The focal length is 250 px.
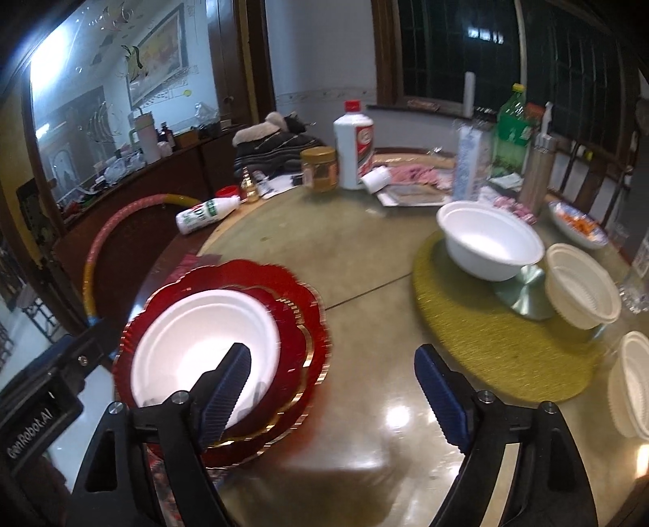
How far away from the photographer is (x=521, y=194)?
0.41m

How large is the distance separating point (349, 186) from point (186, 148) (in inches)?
40.72

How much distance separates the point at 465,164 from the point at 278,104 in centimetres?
184.1

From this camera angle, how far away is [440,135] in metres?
1.28

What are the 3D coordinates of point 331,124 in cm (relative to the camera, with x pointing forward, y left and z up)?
(154.7, -0.2, 111.2)

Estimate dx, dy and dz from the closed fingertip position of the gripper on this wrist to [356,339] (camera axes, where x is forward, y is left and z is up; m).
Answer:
(0.137, -0.027, -0.029)

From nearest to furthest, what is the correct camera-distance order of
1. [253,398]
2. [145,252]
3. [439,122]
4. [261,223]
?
[253,398]
[261,223]
[145,252]
[439,122]

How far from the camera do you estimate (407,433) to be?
0.609ft

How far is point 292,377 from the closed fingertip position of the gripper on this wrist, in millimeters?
63

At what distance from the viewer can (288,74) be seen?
1384 mm

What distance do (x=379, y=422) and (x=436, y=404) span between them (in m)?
0.14

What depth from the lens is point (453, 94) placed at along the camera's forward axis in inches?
44.95

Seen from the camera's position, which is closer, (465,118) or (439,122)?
(465,118)

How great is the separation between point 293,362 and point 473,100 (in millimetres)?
1787

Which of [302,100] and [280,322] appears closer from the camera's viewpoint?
[280,322]

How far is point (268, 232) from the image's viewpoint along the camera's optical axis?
43.0cm

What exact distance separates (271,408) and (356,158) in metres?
0.44

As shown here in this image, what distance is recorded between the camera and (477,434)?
0.05 m

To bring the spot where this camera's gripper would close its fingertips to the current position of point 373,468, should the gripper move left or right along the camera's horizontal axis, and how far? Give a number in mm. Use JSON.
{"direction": "right", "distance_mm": 35}

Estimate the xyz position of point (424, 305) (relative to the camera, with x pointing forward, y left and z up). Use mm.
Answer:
(268, -106, -29)

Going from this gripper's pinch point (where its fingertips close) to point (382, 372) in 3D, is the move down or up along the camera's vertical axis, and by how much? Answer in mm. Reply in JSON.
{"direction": "down", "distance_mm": 57}

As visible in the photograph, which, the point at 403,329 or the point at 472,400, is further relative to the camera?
the point at 403,329

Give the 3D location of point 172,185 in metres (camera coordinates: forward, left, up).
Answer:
(0.990, 0.781, 0.461)

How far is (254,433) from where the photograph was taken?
138 mm

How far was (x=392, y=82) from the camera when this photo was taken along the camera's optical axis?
1.20 metres

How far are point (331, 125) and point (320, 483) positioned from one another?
1889 mm

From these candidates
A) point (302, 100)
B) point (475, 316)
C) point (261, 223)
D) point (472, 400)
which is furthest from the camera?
point (302, 100)
